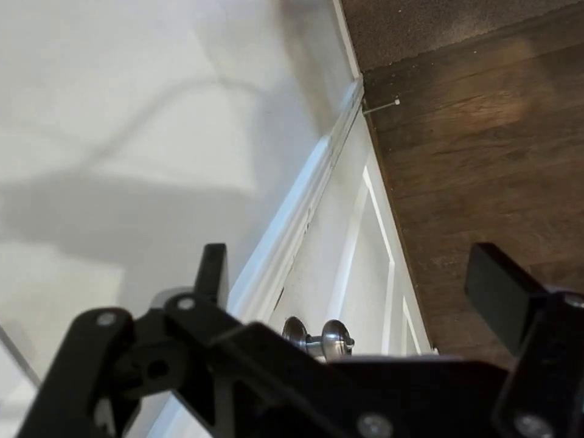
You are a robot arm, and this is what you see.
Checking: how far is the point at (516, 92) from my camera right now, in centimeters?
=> 123.4
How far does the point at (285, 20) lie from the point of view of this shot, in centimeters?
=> 72.0
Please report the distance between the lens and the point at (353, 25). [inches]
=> 48.9
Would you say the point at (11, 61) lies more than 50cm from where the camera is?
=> No.
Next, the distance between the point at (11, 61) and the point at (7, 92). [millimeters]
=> 19
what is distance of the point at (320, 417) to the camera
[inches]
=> 2.8
